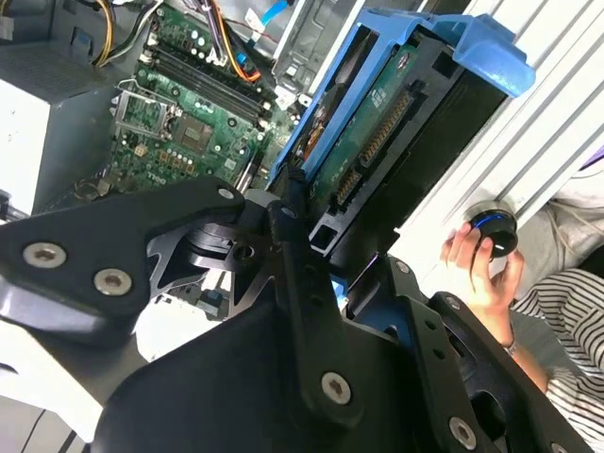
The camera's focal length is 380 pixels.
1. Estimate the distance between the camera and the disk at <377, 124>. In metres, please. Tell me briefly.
0.117 m from the camera.
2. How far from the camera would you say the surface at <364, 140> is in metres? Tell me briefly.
0.120 m, roughly.
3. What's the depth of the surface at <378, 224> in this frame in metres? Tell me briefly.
About 0.129 m.
